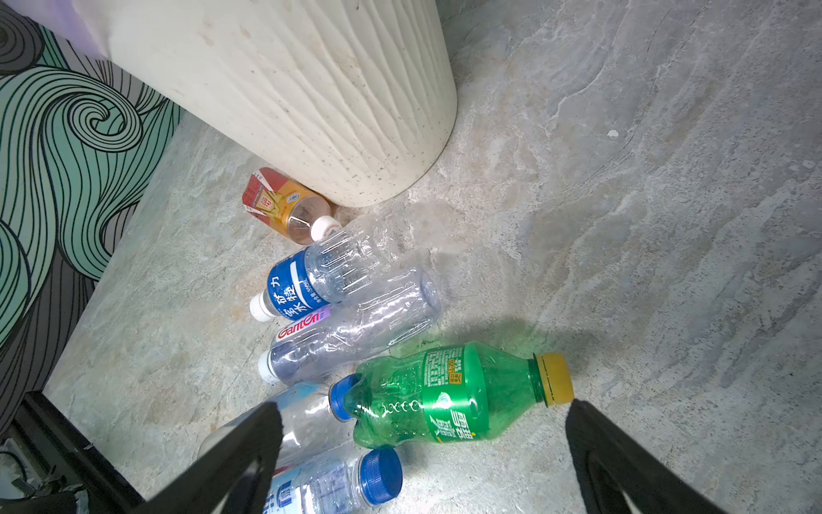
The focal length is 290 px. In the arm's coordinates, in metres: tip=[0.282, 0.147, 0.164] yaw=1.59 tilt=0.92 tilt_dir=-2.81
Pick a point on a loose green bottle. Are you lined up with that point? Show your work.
Loose green bottle: at (444, 391)
Spot straight below the gripper: (477, 399)
Gap right in the image ≈ -0.022 m
Gap up in the image ≈ 0.004 m
Image right, in the arm's axes = (cos(yaw), sin(yaw)) = (cos(1.59), sin(1.59)) = (-0.019, 1.000)
Image up, in the arm's axes = (-sin(yaw), cos(yaw)) = (-1.000, -0.019)
Move = gap right · image right + gap up · image up = -0.022 · (-0.019, 1.000) + 0.004 · (-1.000, -0.019) = (-0.004, -0.022) m
Target = tip + move = (0.282, 0.147) + (-0.004, -0.022) = (0.278, 0.125) m
Length of the move = √((-0.004)² + (-0.022)²) = 0.022 m
Lined up (within 0.02 m)? 0.022 ≥ 0.02, so no
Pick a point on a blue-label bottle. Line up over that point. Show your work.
Blue-label bottle: at (311, 281)
Spot straight below the gripper: (477, 399)
Gap right in the image ≈ -0.147 m
Gap up in the image ≈ 0.090 m
Image right, in the arm's axes = (cos(yaw), sin(yaw)) = (cos(1.59), sin(1.59)) = (-0.019, 1.000)
Image up, in the arm's axes = (-sin(yaw), cos(yaw)) = (-1.000, -0.019)
Move = gap right · image right + gap up · image up = -0.147 · (-0.019, 1.000) + 0.090 · (-1.000, -0.019) = (-0.087, -0.149) m
Target = tip + move = (0.282, 0.147) + (-0.087, -0.149) = (0.195, -0.002) m
Length of the move = √((-0.087)² + (-0.149)²) = 0.173 m
Lined up already (within 0.02 m)? 0.173 ≥ 0.02, so no
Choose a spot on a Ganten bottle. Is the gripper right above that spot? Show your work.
Ganten bottle: at (355, 329)
Spot straight below the gripper: (477, 399)
Gap right in the image ≈ -0.102 m
Gap up in the image ≈ 0.048 m
Image right, in the arm's axes = (cos(yaw), sin(yaw)) = (cos(1.59), sin(1.59)) = (-0.019, 1.000)
Image up, in the arm's axes = (-sin(yaw), cos(yaw)) = (-1.000, -0.019)
Move = gap right · image right + gap up · image up = -0.102 · (-0.019, 1.000) + 0.048 · (-1.000, -0.019) = (-0.046, -0.103) m
Target = tip + move = (0.282, 0.147) + (-0.046, -0.103) = (0.236, 0.044) m
Length of the move = √((-0.046)² + (-0.103)²) = 0.113 m
Lined up (within 0.02 m)? 0.113 ≥ 0.02, so no
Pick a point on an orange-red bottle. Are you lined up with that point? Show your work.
Orange-red bottle: at (281, 204)
Spot straight below the gripper: (477, 399)
Gap right in the image ≈ -0.202 m
Gap up in the image ≈ 0.176 m
Image right, in the arm's axes = (cos(yaw), sin(yaw)) = (cos(1.59), sin(1.59)) = (-0.019, 1.000)
Image up, in the arm's axes = (-sin(yaw), cos(yaw)) = (-1.000, -0.019)
Move = gap right · image right + gap up · image up = -0.202 · (-0.019, 1.000) + 0.176 · (-1.000, -0.019) = (-0.172, -0.205) m
Target = tip + move = (0.282, 0.147) + (-0.172, -0.205) = (0.110, -0.058) m
Length of the move = √((-0.172)² + (-0.205)²) = 0.268 m
Lined up (within 0.02 m)? 0.268 ≥ 0.02, so no
